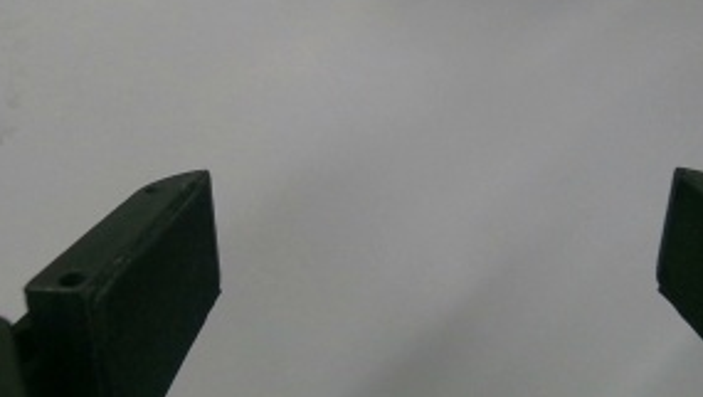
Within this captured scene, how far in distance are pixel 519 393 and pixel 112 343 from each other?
11.3 cm

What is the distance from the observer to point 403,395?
0.151 meters

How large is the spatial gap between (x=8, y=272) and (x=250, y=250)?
0.311ft

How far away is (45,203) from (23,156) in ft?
0.113

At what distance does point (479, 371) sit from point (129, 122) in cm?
18.0

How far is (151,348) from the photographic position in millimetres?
77

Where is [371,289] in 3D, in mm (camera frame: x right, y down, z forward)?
(6, 29, 171)

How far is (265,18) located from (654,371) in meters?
0.218

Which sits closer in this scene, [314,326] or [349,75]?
[314,326]

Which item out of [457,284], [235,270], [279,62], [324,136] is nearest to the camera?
[457,284]

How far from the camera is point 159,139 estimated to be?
0.753 ft

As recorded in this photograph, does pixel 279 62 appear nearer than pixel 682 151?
No

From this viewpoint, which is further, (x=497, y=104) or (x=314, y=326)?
(x=497, y=104)

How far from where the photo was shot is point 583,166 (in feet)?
0.583

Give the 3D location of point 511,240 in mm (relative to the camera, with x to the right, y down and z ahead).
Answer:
(51, 13, 169)

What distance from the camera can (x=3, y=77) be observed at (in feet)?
0.915

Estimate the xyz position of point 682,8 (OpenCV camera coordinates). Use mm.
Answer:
(136, -78, 207)

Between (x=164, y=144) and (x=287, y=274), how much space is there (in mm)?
88

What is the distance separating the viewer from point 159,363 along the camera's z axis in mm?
79

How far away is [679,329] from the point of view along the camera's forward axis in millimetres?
144

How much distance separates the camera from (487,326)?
156 millimetres

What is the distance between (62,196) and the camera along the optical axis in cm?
22.3

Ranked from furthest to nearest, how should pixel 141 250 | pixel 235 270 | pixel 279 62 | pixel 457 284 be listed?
pixel 279 62 → pixel 235 270 → pixel 457 284 → pixel 141 250
